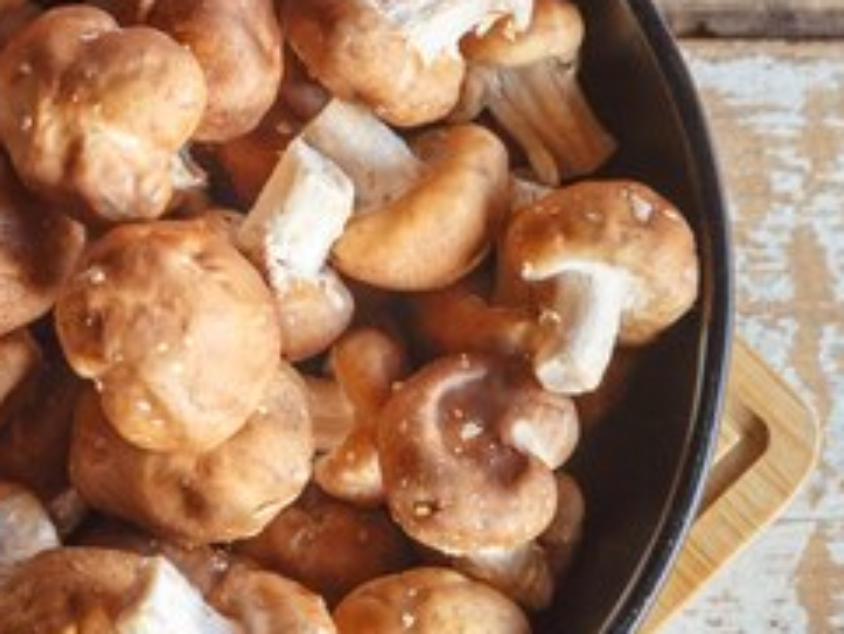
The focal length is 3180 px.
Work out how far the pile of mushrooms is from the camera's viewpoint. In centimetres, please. 61.0 centimeters
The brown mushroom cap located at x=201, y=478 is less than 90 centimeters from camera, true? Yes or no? yes
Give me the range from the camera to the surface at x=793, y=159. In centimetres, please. 77.2 centimeters
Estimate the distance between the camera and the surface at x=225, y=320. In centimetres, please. 61.6 centimeters
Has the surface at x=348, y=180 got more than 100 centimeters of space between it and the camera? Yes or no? no
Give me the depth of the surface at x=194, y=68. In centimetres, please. 62.3 centimeters
